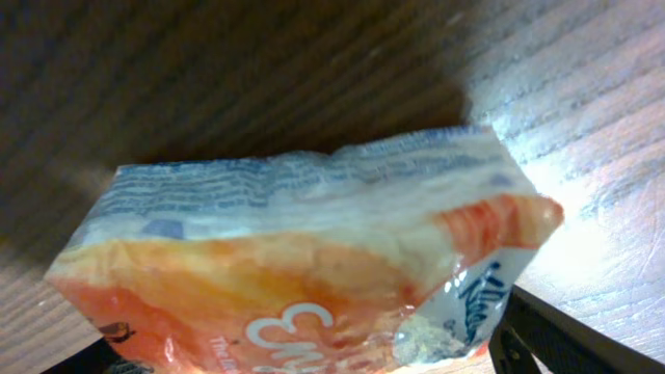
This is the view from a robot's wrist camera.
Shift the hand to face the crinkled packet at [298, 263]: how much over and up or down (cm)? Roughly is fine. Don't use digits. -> zero centimetres left; four centimetres up
